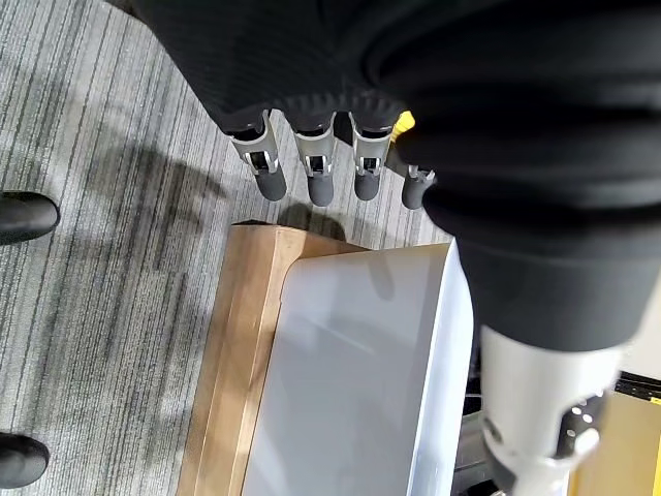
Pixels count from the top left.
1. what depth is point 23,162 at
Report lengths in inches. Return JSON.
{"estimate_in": 16}
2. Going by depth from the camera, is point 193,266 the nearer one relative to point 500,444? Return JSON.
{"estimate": false}
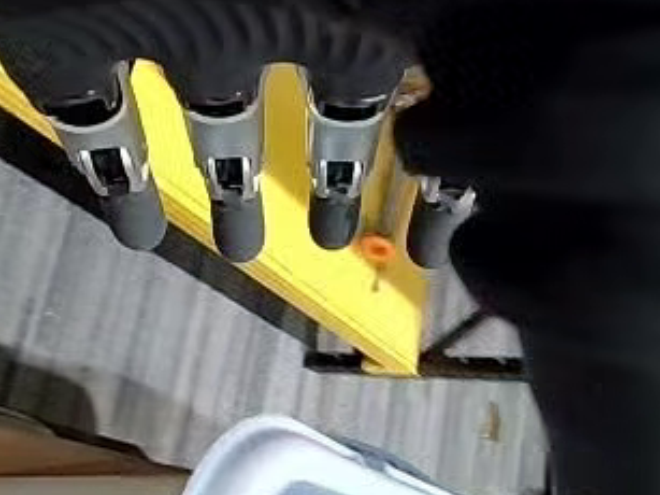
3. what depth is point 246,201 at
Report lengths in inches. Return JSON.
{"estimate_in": 7}
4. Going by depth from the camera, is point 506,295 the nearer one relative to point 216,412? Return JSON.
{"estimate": true}
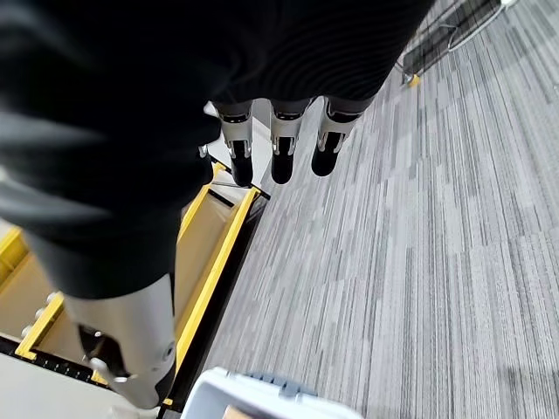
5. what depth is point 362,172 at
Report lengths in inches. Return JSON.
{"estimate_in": 47}
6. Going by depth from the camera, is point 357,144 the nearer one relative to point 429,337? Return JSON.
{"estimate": false}
